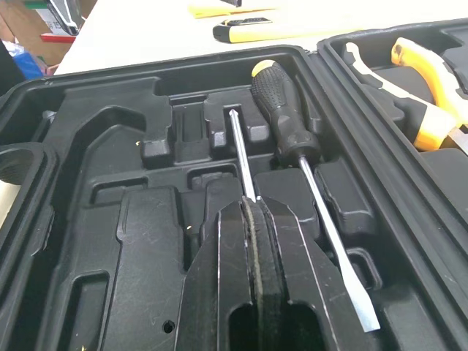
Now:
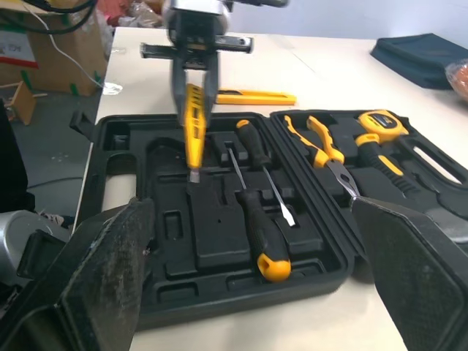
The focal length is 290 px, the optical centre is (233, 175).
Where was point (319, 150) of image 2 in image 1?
[428, 105]
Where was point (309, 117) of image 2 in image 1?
[397, 40]
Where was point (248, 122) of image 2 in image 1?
[272, 63]
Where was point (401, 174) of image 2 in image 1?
out of view
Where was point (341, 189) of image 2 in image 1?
out of view
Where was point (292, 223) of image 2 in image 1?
[371, 325]
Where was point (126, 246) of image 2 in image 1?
on the gripper
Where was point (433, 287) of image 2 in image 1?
on the gripper
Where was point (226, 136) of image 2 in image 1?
[230, 96]
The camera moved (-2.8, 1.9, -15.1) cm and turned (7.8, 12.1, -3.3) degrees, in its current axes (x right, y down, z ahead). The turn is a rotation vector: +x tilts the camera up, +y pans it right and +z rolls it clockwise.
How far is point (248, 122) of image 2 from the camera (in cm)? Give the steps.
Same point in image 1: (272, 63)
Lens distortion: small
With the camera's turn undone = (272, 63) rotated by (-7.8, -12.1, 3.3) degrees = (215, 108)
Parallax in x = 215 - 248 = -33 px
Pixels from centre = 215 - 233 = -18 px
Depth = (focal length × move right - pixels from centre × move ahead) / parallax = (290 × (-2.8) - (-18) × (-15.1)) / (-33) = (-812 - 271.8) / (-33) = -1083.8 / (-33) = 32.8 cm
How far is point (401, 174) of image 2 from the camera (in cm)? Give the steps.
Same point in image 1: out of view, so can't triangulate
Estimated depth ≈ 28.7 cm
